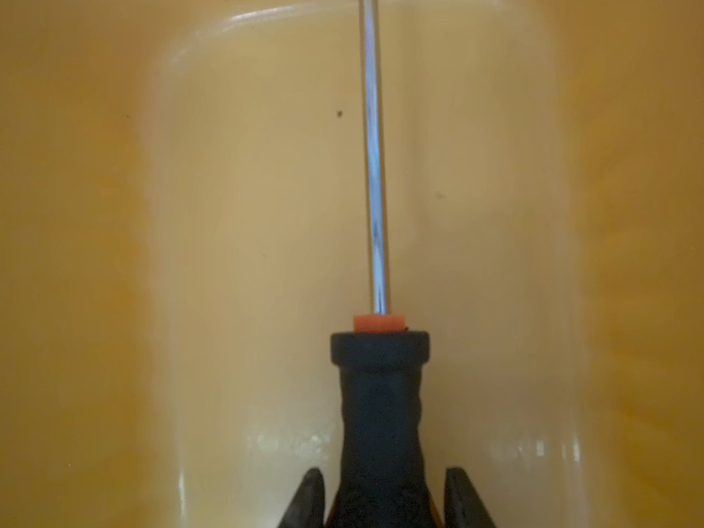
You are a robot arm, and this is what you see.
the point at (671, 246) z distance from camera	7.5cm
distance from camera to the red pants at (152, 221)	No red pants in view
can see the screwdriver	1
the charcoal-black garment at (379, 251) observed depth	Not in the image
